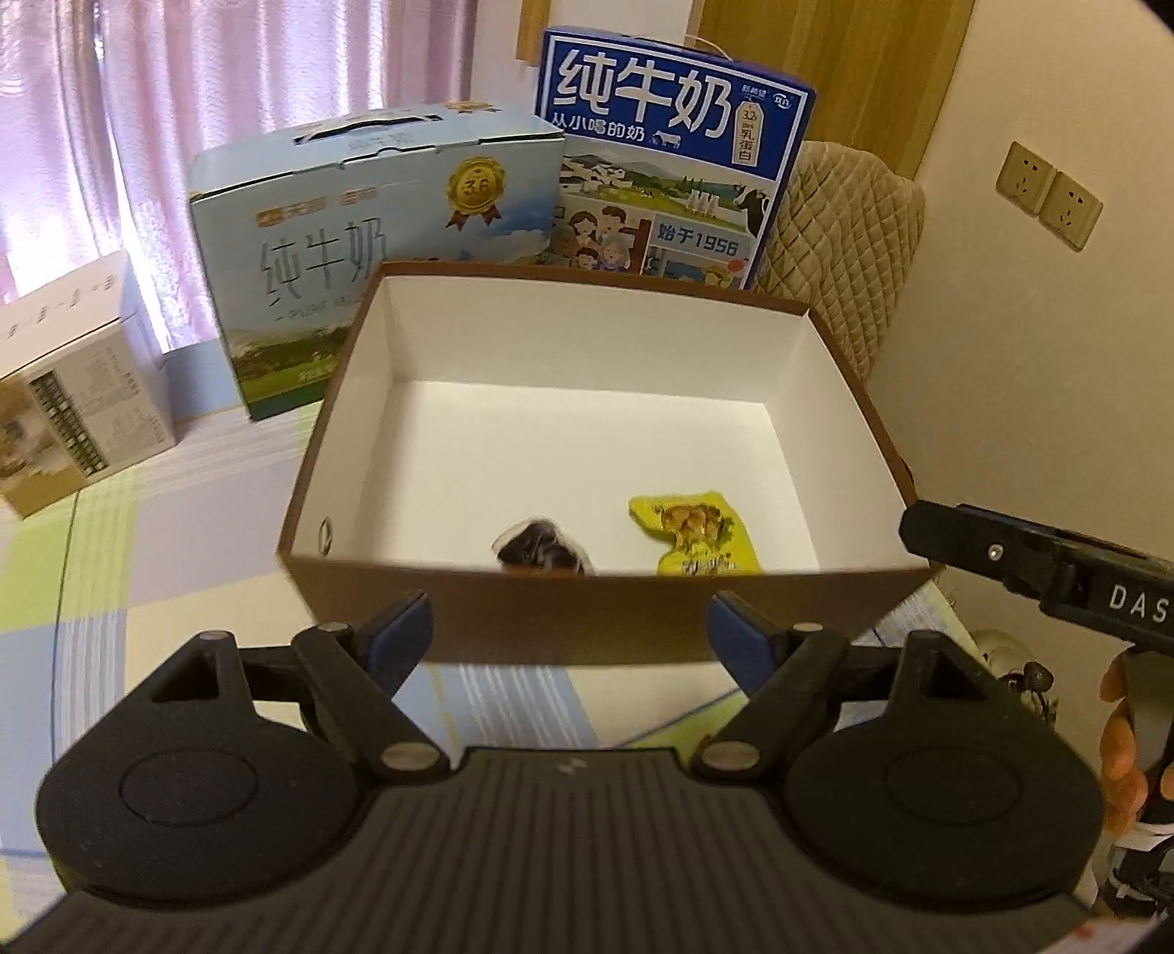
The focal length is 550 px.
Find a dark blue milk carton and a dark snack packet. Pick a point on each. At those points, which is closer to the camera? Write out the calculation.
Dark blue milk carton: at (668, 161), depth ≈ 41.1 cm
Dark snack packet: at (542, 552), depth ≈ 34.7 cm
Depths: 34.7 < 41.1
Closer: dark snack packet
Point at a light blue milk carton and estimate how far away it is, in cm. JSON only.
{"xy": [367, 249], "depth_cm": 34.8}
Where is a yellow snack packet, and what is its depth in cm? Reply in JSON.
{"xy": [693, 536], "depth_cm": 36.6}
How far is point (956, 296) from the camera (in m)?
0.687
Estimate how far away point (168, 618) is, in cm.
28.3
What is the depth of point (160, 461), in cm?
35.7
